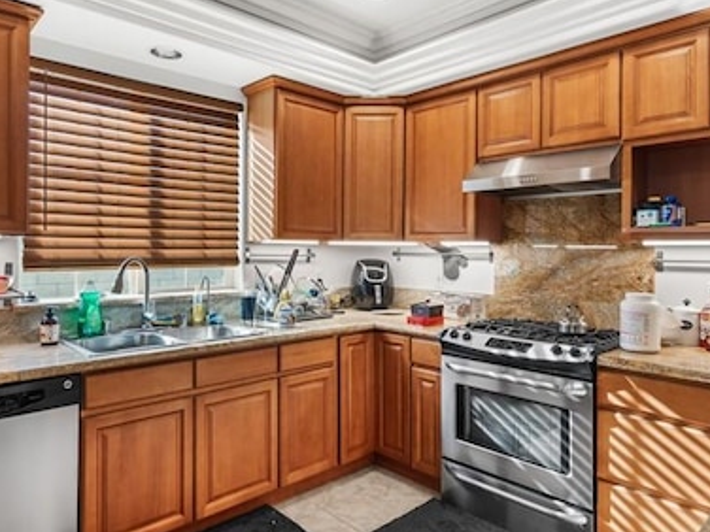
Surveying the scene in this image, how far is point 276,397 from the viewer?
2854 millimetres

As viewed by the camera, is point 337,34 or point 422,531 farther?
point 337,34

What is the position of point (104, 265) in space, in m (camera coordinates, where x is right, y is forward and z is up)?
(-1.38, 2.93, 0.01)

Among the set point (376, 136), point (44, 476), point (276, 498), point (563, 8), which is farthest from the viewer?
point (376, 136)

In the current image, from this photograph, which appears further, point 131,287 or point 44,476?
point 131,287

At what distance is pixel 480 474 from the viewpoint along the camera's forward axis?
2.79 metres

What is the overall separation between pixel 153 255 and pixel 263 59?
1.30m

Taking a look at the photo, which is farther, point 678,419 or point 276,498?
point 276,498

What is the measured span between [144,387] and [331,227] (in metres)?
1.61

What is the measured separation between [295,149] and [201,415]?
1.70 meters

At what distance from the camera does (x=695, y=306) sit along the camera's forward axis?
266 centimetres

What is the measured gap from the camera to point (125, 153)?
3.00 meters

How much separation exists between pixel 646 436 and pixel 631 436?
0.06m

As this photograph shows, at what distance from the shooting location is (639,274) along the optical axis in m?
2.84

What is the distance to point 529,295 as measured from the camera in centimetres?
327

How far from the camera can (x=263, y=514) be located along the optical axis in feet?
9.26

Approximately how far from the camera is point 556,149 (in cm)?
284

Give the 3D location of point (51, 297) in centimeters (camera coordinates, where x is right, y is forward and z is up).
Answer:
(-160, 280, -16)

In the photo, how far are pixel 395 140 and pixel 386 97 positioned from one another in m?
0.31

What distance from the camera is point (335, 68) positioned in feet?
10.6

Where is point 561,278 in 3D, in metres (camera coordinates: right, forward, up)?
(1.21, 3.13, -0.07)

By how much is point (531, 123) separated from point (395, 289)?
162cm

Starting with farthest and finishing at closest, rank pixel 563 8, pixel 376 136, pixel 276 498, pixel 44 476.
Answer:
pixel 376 136 → pixel 276 498 → pixel 563 8 → pixel 44 476
